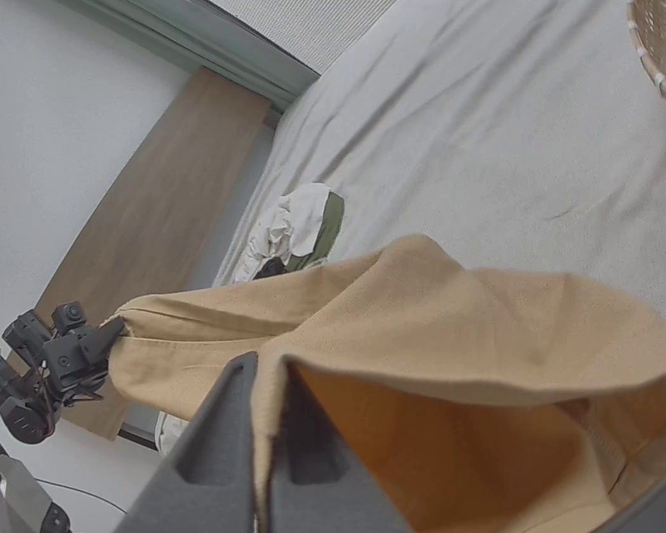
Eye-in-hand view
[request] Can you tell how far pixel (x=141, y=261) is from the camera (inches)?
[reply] Close to 37.8 in.
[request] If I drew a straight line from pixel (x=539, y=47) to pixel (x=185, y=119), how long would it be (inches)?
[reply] Straight line: 48.7 in.
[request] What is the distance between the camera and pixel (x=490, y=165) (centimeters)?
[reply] About 38.3 cm.
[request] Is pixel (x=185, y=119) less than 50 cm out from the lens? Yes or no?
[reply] no
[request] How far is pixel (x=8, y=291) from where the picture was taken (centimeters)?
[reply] Depth: 75.9 cm.
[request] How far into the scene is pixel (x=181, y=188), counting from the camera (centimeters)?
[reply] 108.5 cm, roughly.
